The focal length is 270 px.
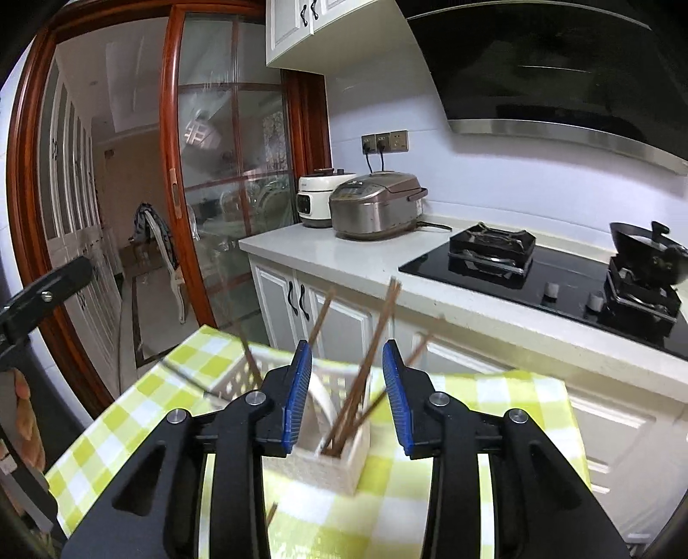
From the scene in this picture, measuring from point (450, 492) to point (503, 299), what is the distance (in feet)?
1.599

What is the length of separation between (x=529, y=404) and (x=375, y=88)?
1289 mm

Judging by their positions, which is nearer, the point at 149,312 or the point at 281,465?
the point at 281,465

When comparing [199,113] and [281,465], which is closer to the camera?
[281,465]

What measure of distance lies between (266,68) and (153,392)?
1.504m

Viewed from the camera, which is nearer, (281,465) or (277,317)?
(281,465)

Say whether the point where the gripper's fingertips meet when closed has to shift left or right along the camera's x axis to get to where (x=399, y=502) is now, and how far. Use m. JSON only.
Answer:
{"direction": "right", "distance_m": 0.061}

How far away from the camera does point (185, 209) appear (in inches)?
38.37

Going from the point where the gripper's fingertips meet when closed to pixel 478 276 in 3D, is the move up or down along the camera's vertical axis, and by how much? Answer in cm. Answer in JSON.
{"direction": "up", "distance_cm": 5.3}

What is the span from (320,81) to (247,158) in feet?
1.968

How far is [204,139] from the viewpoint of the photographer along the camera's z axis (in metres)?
0.959

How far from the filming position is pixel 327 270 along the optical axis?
2.247 feet

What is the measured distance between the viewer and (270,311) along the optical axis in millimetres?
1154

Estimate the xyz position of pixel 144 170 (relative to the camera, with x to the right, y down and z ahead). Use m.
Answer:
(-3.775, -2.137, 3.553)

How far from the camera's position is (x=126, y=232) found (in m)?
3.657

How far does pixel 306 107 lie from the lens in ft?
4.011

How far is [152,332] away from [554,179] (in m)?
2.917

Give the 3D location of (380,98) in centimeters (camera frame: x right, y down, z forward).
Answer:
(15.6, -84.6, 98.6)

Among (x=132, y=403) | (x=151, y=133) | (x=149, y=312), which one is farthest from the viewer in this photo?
(x=151, y=133)

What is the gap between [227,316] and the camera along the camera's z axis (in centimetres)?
129.4

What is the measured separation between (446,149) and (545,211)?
1.468 feet

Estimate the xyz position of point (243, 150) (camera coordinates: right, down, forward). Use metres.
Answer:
(-0.508, -0.662, 1.128)

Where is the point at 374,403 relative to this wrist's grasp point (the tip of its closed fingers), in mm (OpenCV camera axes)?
(25, 71, 92)

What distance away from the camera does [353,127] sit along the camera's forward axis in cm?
115.9

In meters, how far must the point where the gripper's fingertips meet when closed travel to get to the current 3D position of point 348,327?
0.629

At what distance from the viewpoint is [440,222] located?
39.75 inches

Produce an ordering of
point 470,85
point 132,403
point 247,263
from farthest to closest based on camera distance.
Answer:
1. point 247,263
2. point 470,85
3. point 132,403
